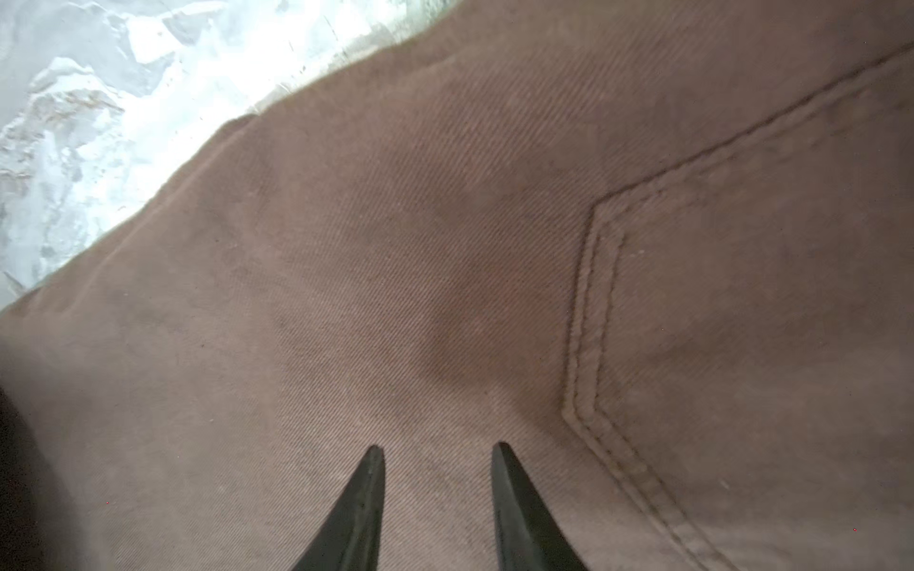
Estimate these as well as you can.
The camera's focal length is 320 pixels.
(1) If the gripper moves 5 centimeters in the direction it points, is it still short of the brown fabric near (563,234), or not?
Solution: no
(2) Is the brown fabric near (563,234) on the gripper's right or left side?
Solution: Right, that's it.
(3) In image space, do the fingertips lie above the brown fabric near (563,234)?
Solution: No.
